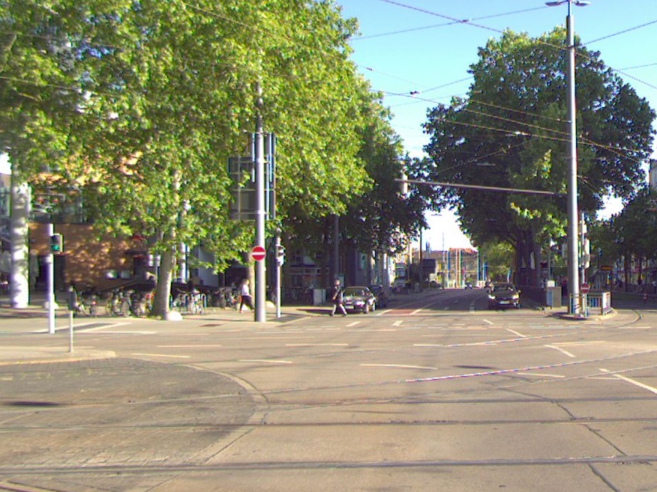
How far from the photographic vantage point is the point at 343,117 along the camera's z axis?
137 ft

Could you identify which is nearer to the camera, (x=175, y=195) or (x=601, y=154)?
(x=175, y=195)

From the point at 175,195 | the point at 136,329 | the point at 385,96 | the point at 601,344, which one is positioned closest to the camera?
the point at 601,344

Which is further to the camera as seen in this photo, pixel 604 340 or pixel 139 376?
pixel 604 340

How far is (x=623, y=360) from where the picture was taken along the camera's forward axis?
1021 cm

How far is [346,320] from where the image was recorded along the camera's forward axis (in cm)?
1817

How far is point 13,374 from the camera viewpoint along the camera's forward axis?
10321 mm

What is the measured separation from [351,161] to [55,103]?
17849mm

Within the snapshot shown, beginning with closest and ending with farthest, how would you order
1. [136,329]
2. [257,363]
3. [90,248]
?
[257,363]
[136,329]
[90,248]

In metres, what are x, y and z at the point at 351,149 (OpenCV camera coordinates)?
(1.45, -5.32, 43.14)

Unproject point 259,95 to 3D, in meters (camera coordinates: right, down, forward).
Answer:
(-2.91, -6.53, 34.98)

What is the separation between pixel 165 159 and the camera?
34228 mm

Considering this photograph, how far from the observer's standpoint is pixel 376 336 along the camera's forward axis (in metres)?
14.2

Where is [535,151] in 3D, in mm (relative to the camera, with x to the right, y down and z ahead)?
(12267, -5441, 42523)

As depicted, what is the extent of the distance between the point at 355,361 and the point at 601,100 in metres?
46.8

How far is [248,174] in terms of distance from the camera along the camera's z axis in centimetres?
3258

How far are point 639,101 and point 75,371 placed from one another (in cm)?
5456

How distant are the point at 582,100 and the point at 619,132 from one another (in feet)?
27.4

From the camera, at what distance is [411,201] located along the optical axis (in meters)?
76.4

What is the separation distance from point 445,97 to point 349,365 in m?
44.7

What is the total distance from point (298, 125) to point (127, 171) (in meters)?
7.44

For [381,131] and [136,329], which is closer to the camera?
[136,329]

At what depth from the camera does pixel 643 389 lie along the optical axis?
26.6 feet
